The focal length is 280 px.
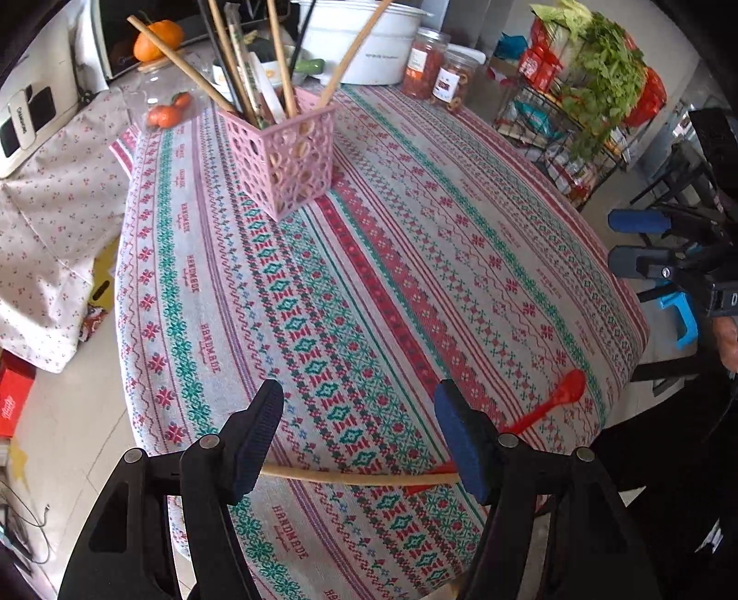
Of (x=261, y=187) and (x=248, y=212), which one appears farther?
(x=248, y=212)

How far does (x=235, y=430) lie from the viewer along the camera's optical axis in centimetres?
7.8

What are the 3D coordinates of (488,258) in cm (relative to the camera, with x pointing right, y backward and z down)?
(12.8, -25.9, -5.3)

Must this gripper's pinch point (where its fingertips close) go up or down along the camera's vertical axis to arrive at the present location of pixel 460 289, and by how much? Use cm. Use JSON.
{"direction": "up", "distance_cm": 5.4}

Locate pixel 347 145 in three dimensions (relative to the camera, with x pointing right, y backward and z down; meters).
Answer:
(-0.017, -0.315, -0.210)

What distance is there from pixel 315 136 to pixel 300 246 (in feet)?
0.316

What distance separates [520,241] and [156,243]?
15.23 inches

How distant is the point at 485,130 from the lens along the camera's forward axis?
1.296ft

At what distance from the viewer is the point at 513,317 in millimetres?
232

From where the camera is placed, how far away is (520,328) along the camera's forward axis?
0.744 feet

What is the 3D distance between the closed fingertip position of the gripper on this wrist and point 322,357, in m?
0.074

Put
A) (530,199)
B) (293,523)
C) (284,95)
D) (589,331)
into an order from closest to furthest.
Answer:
(293,523), (284,95), (589,331), (530,199)

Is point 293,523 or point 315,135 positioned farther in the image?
point 315,135

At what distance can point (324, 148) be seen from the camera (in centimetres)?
21.8

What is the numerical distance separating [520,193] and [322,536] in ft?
1.433

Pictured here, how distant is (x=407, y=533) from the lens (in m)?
0.148

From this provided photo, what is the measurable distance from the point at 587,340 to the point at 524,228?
151 millimetres

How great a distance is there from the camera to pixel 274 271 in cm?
22.6

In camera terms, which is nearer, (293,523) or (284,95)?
(293,523)

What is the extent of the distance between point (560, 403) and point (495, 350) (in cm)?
8.3

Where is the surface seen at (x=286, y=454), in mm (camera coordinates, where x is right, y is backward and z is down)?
(-49, -167, 95)

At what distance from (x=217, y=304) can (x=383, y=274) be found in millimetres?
139

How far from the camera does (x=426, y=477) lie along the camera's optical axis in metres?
0.165

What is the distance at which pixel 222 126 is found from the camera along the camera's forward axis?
0.311 m

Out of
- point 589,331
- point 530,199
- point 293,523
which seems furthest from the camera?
point 530,199

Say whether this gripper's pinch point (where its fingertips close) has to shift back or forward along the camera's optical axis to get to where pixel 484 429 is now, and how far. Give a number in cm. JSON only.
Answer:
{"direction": "back", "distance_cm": 5.0}

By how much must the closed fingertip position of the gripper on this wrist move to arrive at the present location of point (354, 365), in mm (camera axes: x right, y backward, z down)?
(-4, -69, 4)
